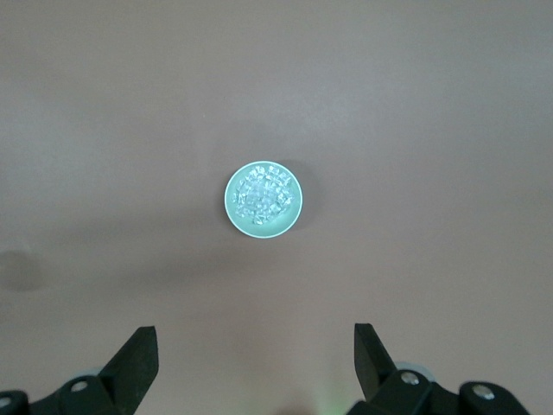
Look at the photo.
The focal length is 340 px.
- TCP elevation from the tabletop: 476 mm
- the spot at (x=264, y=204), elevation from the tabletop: 17 mm
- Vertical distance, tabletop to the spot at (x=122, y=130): 0 mm
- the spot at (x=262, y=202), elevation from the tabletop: 17 mm
